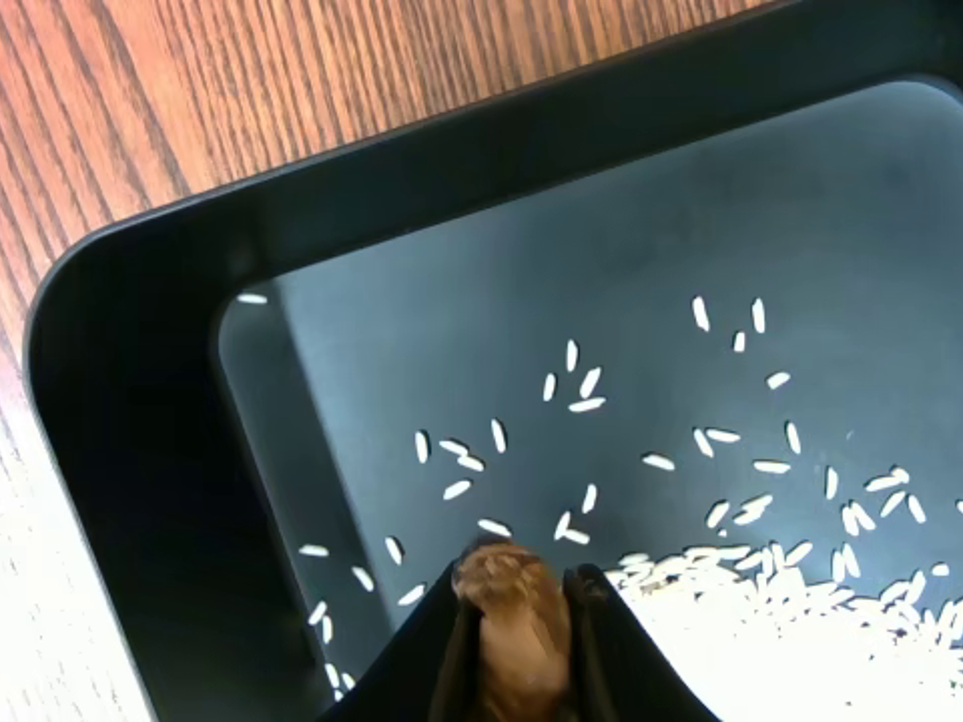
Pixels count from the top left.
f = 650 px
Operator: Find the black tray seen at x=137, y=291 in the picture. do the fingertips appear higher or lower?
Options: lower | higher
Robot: lower
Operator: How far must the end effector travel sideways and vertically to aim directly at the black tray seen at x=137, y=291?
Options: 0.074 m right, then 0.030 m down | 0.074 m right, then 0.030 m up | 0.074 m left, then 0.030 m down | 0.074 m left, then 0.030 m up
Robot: 0.074 m left, then 0.030 m up
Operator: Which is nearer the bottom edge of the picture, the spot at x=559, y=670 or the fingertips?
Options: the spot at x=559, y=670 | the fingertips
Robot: the spot at x=559, y=670
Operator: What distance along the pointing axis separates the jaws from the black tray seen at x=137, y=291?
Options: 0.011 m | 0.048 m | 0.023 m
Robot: 0.048 m
